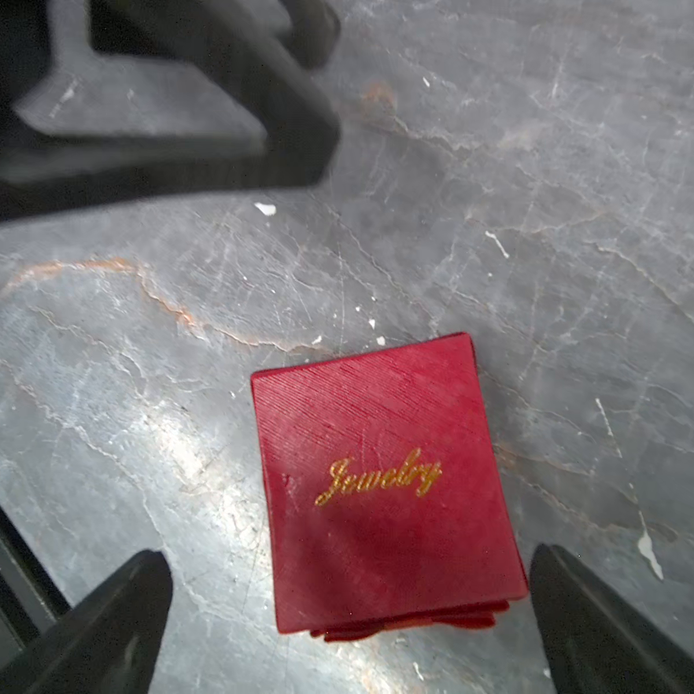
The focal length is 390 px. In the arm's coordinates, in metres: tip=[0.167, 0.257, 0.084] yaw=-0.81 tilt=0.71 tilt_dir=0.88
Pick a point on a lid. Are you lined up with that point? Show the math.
Lid: at (364, 408)
Spot straight below the gripper: (363, 533)
Gap right in the image ≈ 0.000 m
Gap up in the image ≈ 0.040 m
Image right, in the arm's axes = (cos(yaw), sin(yaw)) = (cos(-0.81), sin(-0.81)) = (0.689, -0.724)
Image up, in the arm's axes = (-sin(yaw), cos(yaw)) = (0.724, 0.689)
Move = gap right × image right + gap up × image up = 0.000 × (0.689, -0.724) + 0.040 × (0.724, 0.689) = (0.029, 0.028) m
New position = tip + move = (0.167, 0.257) + (0.029, 0.028) = (0.196, 0.285) m
Distance to move = √(0.029² + 0.028²) = 0.040 m
Lined up (within 0.02 m)? 0.040 ≥ 0.02, so no
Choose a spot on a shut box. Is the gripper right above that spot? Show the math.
Shut box: at (383, 480)
Spot straight below the gripper: (363, 533)
Gap right in the image ≈ 0.007 m
Gap up in the image ≈ 0.016 m
Image right, in the arm's axes = (cos(yaw), sin(yaw)) = (cos(-0.81), sin(-0.81)) = (0.689, -0.724)
Image up, in the arm's axes = (-sin(yaw), cos(yaw)) = (0.724, 0.689)
Move = gap right × image right + gap up × image up = 0.007 × (0.689, -0.724) + 0.016 × (0.724, 0.689) = (0.016, 0.006) m
New position = tip + move = (0.167, 0.257) + (0.016, 0.006) = (0.183, 0.263) m
Distance to move = √(0.016² + 0.006²) = 0.017 m
Lined up (within 0.02 m)? 0.017 < 0.02, so yes
